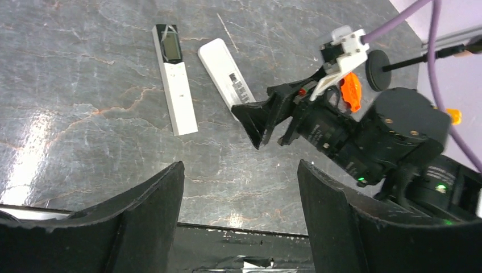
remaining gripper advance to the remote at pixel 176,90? About 18.1 centimetres.
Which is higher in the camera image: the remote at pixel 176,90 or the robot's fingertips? The remote at pixel 176,90.
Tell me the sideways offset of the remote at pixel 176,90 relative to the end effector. 9.0 centimetres to the left.
